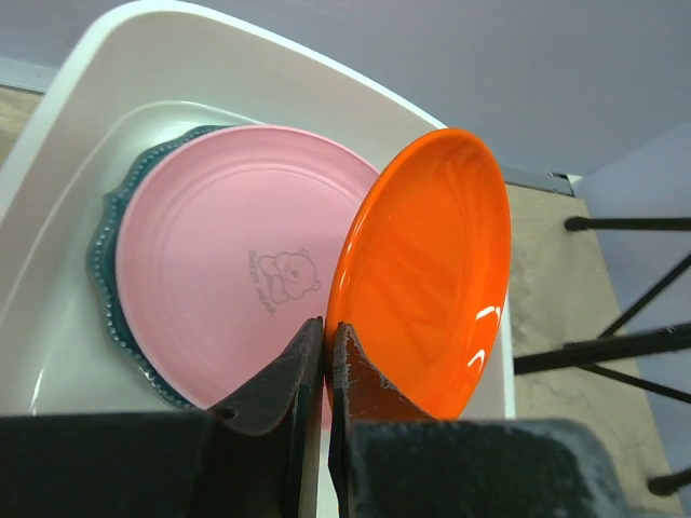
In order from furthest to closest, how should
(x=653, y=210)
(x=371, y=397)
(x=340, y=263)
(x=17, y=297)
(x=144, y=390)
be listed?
(x=653, y=210) → (x=144, y=390) → (x=17, y=297) → (x=340, y=263) → (x=371, y=397)

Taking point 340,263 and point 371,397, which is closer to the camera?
point 371,397

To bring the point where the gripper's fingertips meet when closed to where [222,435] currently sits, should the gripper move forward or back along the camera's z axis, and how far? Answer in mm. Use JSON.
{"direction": "back", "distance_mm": 112}

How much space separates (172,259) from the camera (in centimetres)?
24.0

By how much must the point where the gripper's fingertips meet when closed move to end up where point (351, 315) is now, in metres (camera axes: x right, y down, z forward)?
(0.008, -0.003, 0.019)

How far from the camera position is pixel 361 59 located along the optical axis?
0.323 metres

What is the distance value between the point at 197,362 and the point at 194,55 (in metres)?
0.183

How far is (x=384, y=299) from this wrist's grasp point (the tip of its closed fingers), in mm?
45

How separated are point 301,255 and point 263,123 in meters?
0.103

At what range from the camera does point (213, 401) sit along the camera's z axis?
21.7 centimetres

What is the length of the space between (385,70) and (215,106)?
0.139 m

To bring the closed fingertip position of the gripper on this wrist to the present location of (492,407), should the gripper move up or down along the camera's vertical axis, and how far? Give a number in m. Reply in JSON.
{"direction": "down", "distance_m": 0.065}

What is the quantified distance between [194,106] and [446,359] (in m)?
0.232

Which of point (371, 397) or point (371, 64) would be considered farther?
point (371, 64)

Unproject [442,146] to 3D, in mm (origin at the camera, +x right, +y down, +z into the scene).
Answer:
(37, -49, 175)

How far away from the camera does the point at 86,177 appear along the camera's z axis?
23.4 centimetres

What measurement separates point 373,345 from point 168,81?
0.692 ft

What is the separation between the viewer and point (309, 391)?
0.290 ft

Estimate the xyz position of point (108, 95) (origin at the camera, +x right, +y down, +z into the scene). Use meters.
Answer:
(-0.135, -0.092, 0.230)

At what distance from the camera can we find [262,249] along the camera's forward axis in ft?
0.899

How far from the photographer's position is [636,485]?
402mm

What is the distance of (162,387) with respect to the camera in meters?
0.216

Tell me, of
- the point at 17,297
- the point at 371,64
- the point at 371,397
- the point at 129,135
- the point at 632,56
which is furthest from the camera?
the point at 632,56

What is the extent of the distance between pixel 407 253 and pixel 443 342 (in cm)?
6.7

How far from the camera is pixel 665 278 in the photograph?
1.167ft

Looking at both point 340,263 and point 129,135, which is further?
point 129,135

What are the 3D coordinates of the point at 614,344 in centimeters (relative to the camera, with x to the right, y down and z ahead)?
(16.3, 5.1, 25.8)
